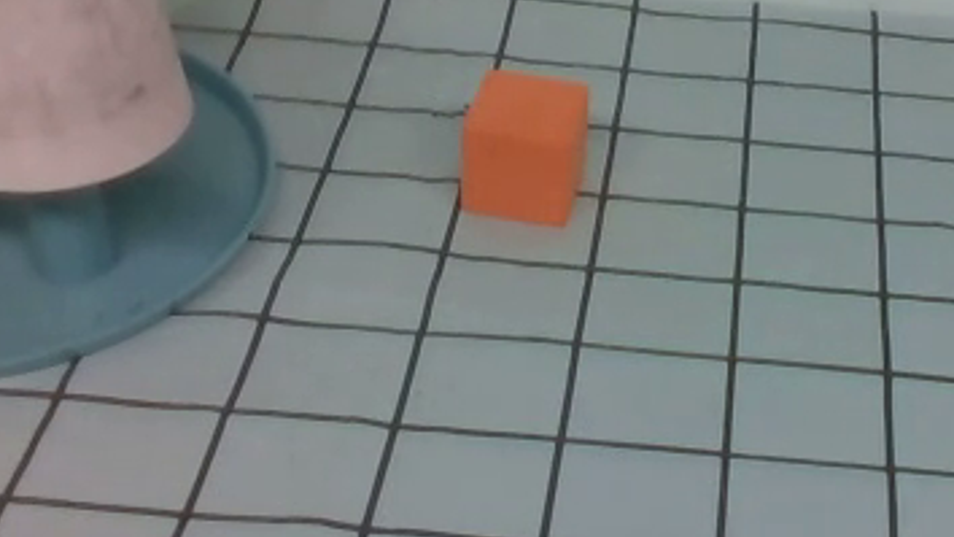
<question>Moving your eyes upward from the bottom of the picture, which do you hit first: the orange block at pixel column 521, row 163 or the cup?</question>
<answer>the orange block</answer>
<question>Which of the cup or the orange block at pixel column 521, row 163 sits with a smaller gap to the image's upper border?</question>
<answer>the cup</answer>
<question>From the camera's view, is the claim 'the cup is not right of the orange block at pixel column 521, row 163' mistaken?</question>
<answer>no</answer>
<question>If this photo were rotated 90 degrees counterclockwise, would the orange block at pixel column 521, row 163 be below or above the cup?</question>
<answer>above</answer>
